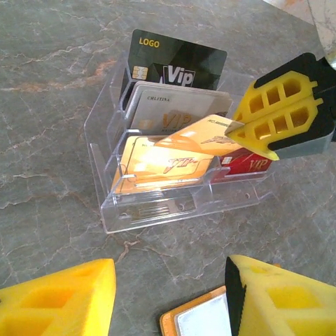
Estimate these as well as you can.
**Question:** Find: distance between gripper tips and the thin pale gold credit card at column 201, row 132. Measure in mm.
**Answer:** It measures 125 millimetres.

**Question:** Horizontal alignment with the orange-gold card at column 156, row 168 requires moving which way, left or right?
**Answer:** Confirmed: left.

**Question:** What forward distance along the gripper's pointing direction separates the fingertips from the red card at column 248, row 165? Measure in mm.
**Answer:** Around 191 millimetres to go.

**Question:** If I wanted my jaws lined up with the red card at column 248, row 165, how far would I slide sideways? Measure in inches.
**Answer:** Best guess: 3.2 inches right.

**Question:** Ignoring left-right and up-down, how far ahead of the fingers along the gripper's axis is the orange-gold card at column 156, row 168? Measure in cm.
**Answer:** Roughly 12.9 centimetres ahead of the tips.

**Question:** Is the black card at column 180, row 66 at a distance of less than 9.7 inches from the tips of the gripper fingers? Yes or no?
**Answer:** Yes

